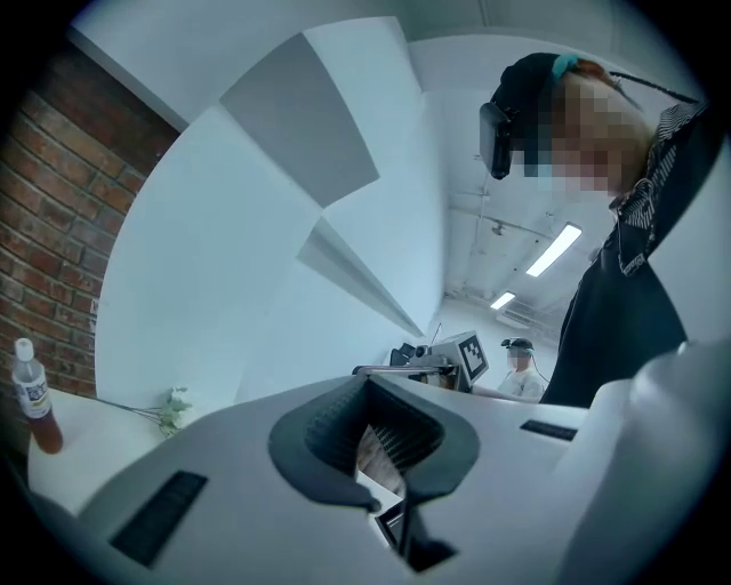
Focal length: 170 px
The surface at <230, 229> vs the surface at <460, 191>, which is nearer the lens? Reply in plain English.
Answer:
The surface at <230, 229> is in front.
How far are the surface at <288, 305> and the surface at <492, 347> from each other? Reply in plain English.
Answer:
395.7 centimeters
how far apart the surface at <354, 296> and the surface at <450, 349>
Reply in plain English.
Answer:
Best guess: 67.2 centimeters.
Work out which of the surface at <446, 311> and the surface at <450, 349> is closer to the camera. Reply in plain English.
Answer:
The surface at <450, 349> is closest.
